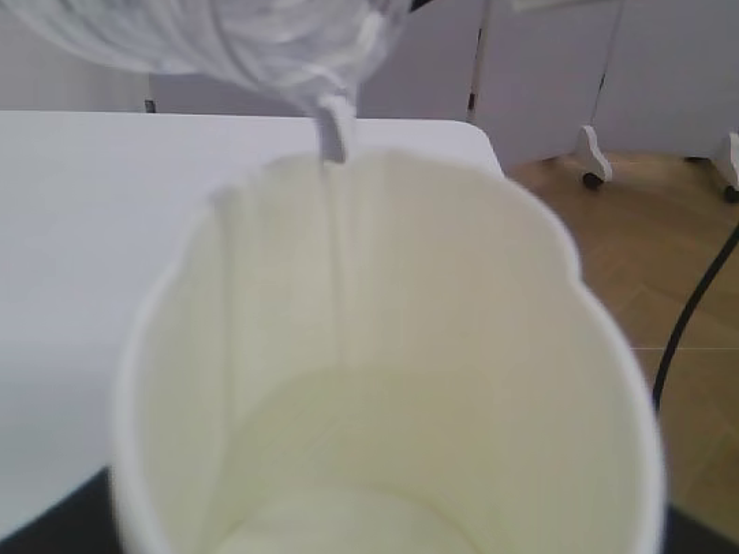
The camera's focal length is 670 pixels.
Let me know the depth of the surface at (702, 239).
Approx. 1747 mm

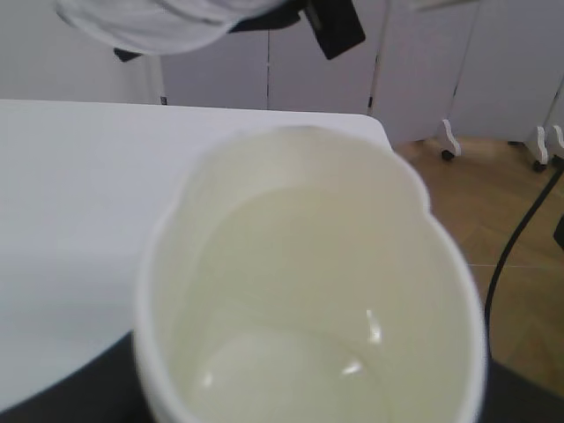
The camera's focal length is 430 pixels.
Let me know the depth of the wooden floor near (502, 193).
Approx. 1714 mm

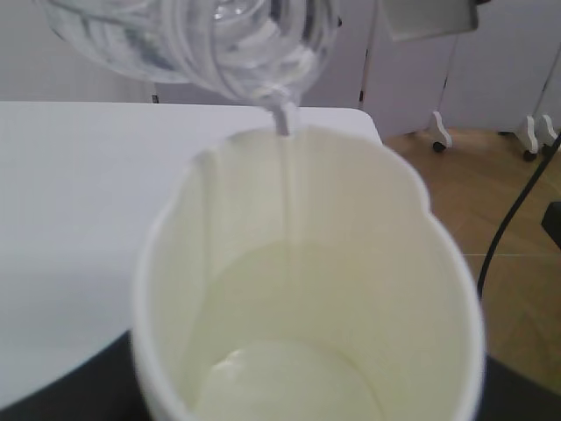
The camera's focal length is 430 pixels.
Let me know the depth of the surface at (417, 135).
Approx. 2022 mm

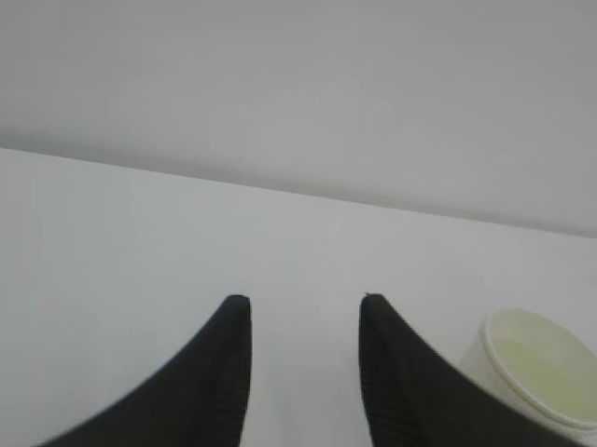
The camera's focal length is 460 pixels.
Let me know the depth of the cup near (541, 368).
Approx. 243 mm

